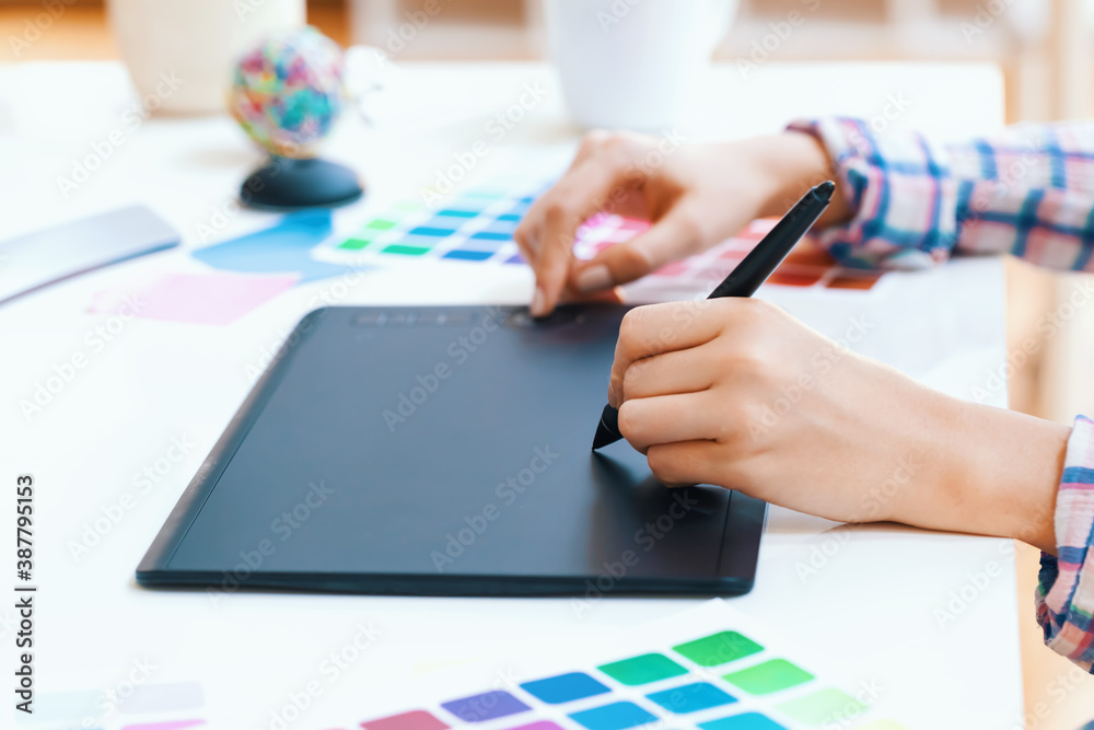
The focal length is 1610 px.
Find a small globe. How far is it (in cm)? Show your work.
Position in the image: (289, 92)
Opposite edges: (267, 150), (313, 27)
Size in the image = √((313 - 267)² + (150 - 27)²) = 131 px
Actual size ≈ 6.8 cm
Distance = focal length · actual size / size in the image = 1610 · 6.8 / 131 = 83.6 cm
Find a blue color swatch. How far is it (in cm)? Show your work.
Position in the image: (277, 248)
Opposite edges: (194, 257), (329, 234)
Size in the image = √((329 - 194)² + (257 - 234)²) = 137 px
Actual size ≈ 6.8 cm
Distance = focal length · actual size / size in the image = 1610 · 6.8 / 137 = 79.9 cm
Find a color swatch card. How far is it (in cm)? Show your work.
Position in the image: (507, 210)
Opposite edges: (336, 241), (879, 276)
Size in the image = √((879 - 336)² + (276 - 241)²) = 544 px
Actual size ≈ 26.9 cm
Distance = focal length · actual size / size in the image = 1610 · 26.9 / 544 = 79.6 cm
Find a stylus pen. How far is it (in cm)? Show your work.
Position in the image: (748, 275)
Opposite edges: (593, 450), (831, 183)
Size in the image = √((831 - 593)² + (450 - 183)²) = 358 px
Actual size ≈ 13.1 cm
Distance = focal length · actual size / size in the image = 1610 · 13.1 / 358 = 58.9 cm
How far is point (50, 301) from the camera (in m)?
0.745
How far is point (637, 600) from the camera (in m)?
0.555
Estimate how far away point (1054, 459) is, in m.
0.586
